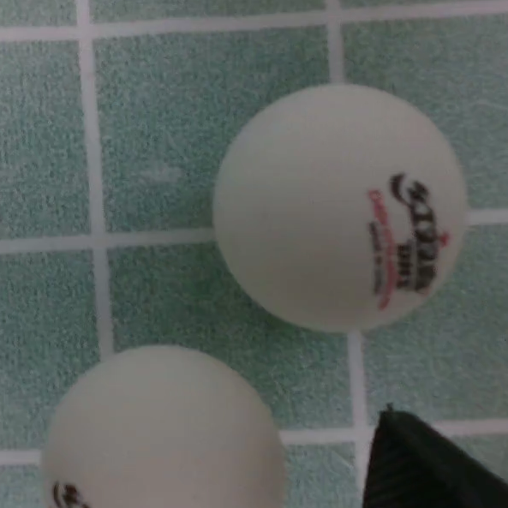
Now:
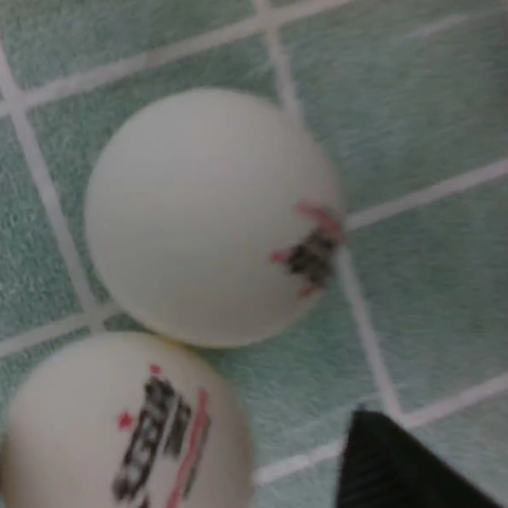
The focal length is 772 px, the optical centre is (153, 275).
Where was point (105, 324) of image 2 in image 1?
out of view
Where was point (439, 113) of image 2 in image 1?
out of view
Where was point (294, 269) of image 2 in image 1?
moved
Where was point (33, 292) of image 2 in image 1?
out of view
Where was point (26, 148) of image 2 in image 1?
out of view
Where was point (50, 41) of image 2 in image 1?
out of view
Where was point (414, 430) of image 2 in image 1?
on the gripper
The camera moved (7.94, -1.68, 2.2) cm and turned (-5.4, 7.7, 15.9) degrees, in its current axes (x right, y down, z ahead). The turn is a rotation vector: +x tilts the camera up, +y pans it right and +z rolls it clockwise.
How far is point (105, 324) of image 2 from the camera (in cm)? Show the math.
In image 1: out of view, so can't triangulate
Estimated depth: about 13.9 cm
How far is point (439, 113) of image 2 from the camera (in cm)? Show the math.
In image 1: out of view, so can't triangulate
Estimated depth: about 14.6 cm
